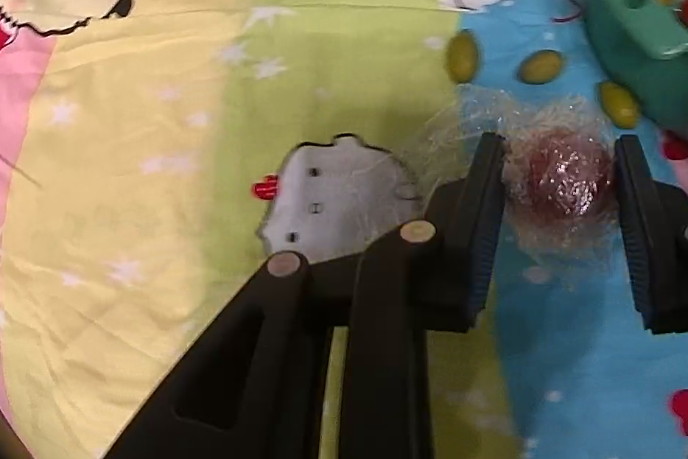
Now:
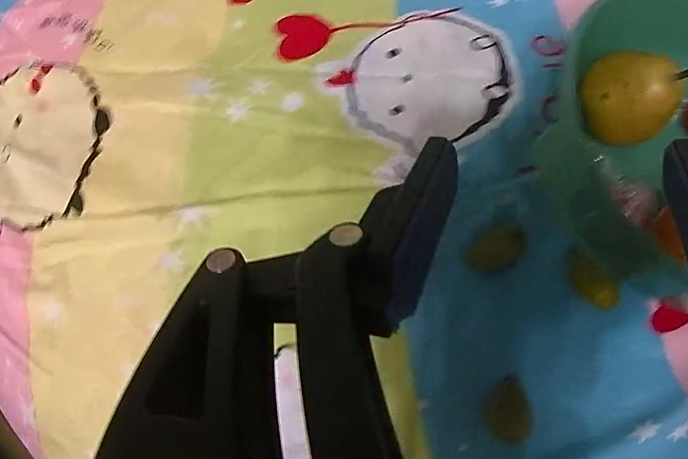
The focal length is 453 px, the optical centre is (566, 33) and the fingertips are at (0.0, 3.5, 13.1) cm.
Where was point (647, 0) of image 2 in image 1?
out of view
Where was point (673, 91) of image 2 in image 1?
out of view
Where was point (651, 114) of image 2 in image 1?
out of view
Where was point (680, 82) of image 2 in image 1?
out of view
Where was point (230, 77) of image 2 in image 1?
out of view
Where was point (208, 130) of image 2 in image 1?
out of view
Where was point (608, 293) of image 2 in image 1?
[629, 112]
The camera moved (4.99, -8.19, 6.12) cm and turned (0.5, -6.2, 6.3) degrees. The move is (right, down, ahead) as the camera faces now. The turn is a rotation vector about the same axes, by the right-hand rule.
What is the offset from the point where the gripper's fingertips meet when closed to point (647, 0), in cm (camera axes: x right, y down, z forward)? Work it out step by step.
Same point in image 1: out of view, so can't triangulate
Depth by eye: about 26.7 cm
Right of the camera = (x - centre x) * depth / focal length = (647 - 566) * 26.7 / 453 = 4.8 cm
Down from the camera = (y - centre y) * depth / focal length = (0 - 33) * 26.7 / 453 = -1.9 cm
From the fingertips = (right, down, depth) - fingertips = (4.8, -1.9, 26.7) - (0.0, 3.5, 13.1) = (4.8, -5.4, 13.6) cm
Would closing now pinch that exact spot? no
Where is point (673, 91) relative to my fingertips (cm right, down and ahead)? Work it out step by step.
Same point in image 1: out of view, so can't triangulate
Depth by eye: about 23.2 cm
Right of the camera: about 5.6 cm
Down from the camera: about 3.1 cm
From the fingertips = (right, down, depth) - fingertips = (5.6, 3.1, 23.2) - (0.0, 3.5, 13.1) = (5.6, -0.4, 10.1) cm
Would closing now pinch that exact spot? no
